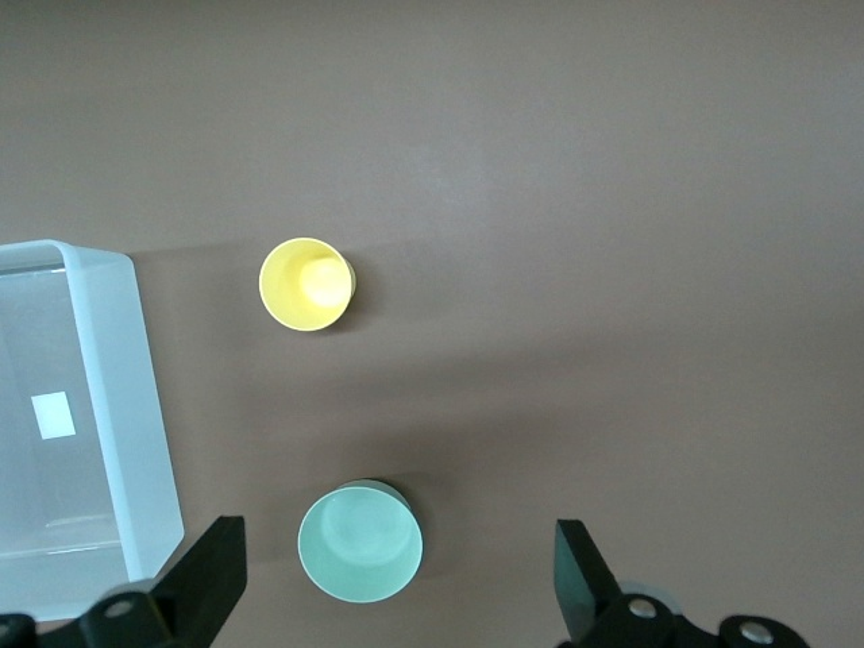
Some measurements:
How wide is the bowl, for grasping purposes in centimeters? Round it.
12 centimetres
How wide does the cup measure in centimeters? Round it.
9 centimetres
